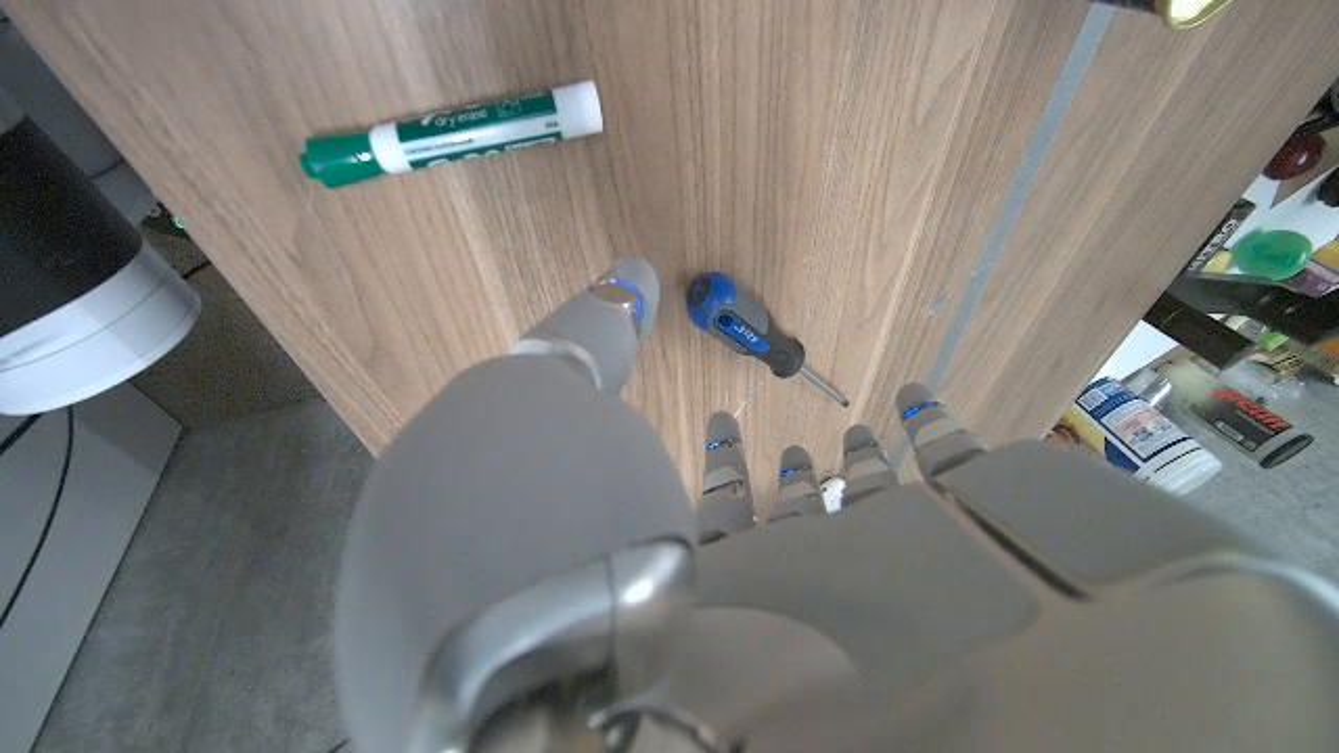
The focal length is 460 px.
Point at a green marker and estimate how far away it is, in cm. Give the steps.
Location: (551, 116)
Endpoints: (301, 167), (598, 106)
Apparent size = sqrt((598 - 301)^2 + (167 - 106)^2) = 303 px
Real size ≈ 12.1 cm
Depth = focal length * real size / apparent size = 460 * 12.1 / 303 = 18.4 cm
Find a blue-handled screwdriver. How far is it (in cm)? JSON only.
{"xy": [727, 314], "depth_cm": 27.5}
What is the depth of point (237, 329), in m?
1.076
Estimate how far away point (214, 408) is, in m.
1.194
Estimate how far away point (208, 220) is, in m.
0.197
